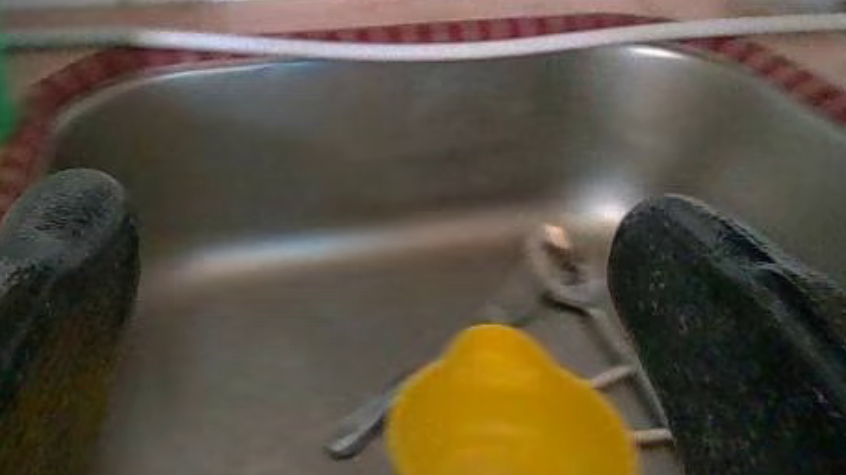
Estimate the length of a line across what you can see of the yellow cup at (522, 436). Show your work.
Real size ≈ 10.7 cm
Endpoints: (390, 460), (622, 418)
Apparent size = √((622 − 390)² + (460 − 418)²) = 236 px
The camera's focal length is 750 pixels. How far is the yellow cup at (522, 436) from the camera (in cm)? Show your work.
Distance from the camera = focal length × real size / apparent size = 750 × 10.7 / 236 = 34.0 cm
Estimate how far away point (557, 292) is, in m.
0.464
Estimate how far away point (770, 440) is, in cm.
7.0
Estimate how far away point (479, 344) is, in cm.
37.7
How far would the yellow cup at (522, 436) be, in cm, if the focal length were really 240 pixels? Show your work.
Distance from the camera = focal length × real size / apparent size = 240 × 10.7 / 236 = 10.9 cm
